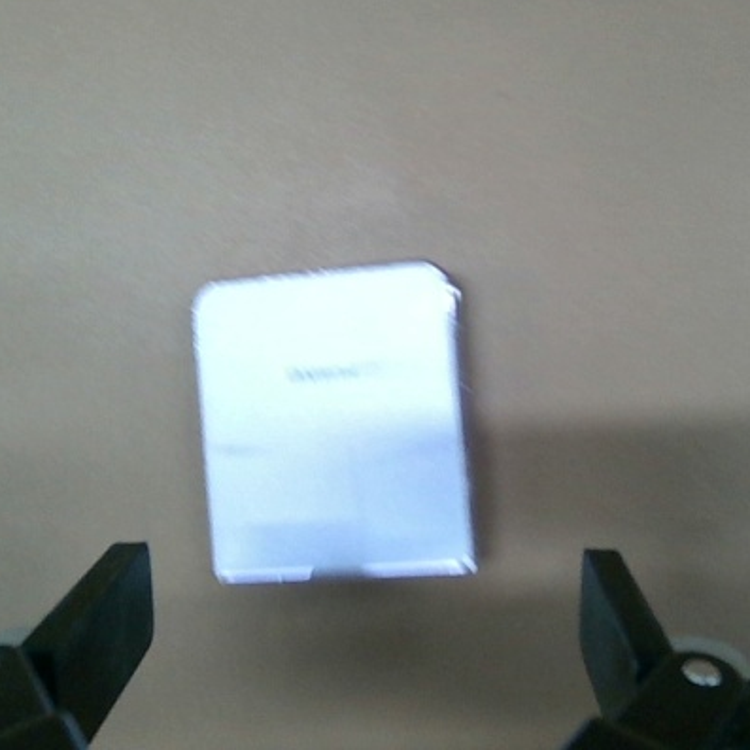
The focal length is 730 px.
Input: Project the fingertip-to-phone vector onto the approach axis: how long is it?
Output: Roughly 0.041 metres ahead of the tips.
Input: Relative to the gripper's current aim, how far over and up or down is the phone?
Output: Go 0.014 metres left and 0.030 metres up.
